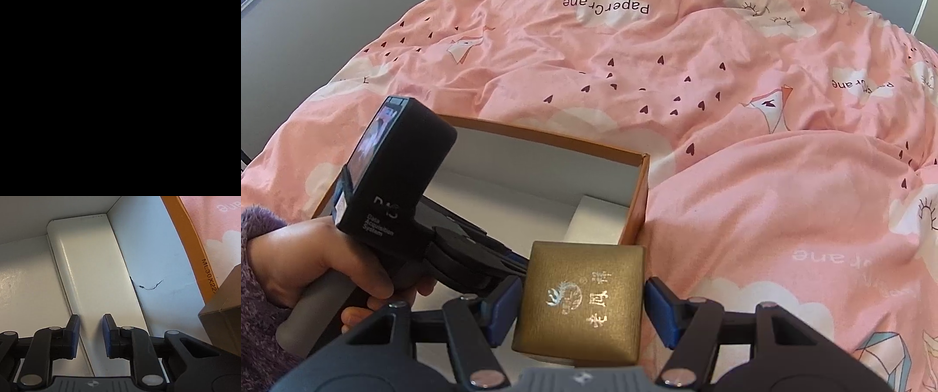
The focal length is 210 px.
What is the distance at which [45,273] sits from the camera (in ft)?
0.612

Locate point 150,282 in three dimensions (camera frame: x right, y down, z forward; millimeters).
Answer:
(27, -10, 184)

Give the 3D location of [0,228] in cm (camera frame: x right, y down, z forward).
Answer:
(-9.6, -5.2, 14.0)

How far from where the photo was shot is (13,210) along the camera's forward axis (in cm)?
12.7

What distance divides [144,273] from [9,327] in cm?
13.1

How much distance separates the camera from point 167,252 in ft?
0.520

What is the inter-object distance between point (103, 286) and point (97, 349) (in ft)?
0.183

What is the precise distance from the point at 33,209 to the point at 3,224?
2.9 cm

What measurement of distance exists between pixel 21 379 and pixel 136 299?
0.149m

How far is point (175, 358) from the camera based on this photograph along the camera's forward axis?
0.084 meters

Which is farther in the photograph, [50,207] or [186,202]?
[186,202]

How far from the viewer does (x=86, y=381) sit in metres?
0.062

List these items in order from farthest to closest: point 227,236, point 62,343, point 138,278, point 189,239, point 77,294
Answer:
1. point 227,236
2. point 138,278
3. point 77,294
4. point 189,239
5. point 62,343

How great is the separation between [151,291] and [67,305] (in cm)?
8.0

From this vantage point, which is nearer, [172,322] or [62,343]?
[62,343]

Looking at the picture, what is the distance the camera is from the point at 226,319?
0.299 feet

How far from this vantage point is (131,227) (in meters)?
0.181

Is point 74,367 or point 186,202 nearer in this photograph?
point 74,367

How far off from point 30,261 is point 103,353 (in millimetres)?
109

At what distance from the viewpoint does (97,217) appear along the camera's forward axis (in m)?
0.193

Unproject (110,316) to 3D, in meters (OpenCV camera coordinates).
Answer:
(-0.007, 0.017, 0.153)

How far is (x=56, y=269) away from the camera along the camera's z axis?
192 mm

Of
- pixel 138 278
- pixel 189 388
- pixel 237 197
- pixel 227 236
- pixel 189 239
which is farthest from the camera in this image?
pixel 237 197
